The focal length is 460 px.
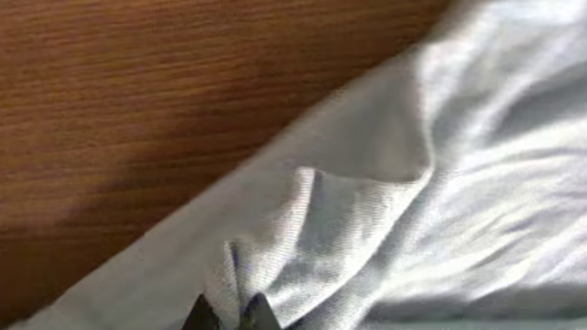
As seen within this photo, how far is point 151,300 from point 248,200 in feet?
0.169

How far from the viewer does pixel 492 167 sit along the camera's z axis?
17.9cm

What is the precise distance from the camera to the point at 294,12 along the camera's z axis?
0.547ft

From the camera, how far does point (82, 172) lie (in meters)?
0.166

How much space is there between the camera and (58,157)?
0.539 feet

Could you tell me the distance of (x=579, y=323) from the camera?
0.195m

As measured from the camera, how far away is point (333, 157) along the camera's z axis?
16.9cm

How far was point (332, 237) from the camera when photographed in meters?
0.166

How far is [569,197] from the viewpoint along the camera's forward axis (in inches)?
7.35

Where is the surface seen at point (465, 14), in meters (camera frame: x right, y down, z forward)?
(0.060, -0.053, 0.168)

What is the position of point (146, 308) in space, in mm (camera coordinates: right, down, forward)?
(-54, 53, 165)

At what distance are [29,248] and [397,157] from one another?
0.143 meters

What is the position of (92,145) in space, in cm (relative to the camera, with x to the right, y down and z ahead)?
(-7.5, -0.7, 16.5)

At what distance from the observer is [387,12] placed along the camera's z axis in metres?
0.171

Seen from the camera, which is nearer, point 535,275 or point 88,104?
point 88,104

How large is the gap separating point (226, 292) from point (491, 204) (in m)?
0.126

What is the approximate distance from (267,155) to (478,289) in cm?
9.8

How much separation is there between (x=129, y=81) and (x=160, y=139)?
0.080 ft

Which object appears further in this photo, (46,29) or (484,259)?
(484,259)

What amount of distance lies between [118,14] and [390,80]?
0.101 metres
